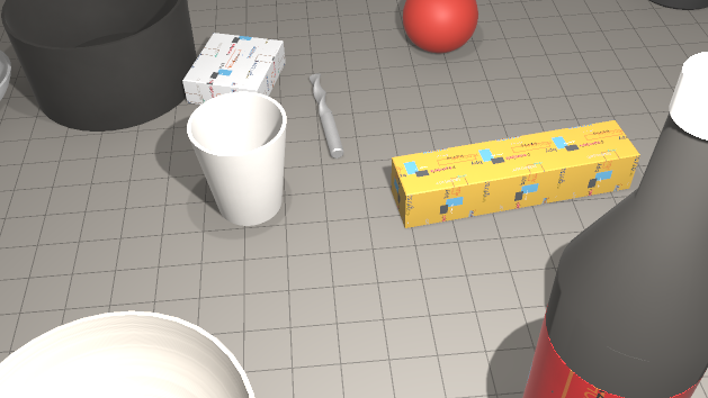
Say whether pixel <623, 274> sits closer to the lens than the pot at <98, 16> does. yes
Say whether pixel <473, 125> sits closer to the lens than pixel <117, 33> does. yes
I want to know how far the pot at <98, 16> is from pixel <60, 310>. 369 millimetres
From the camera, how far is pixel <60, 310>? 572 millimetres
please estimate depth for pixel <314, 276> 591 millimetres
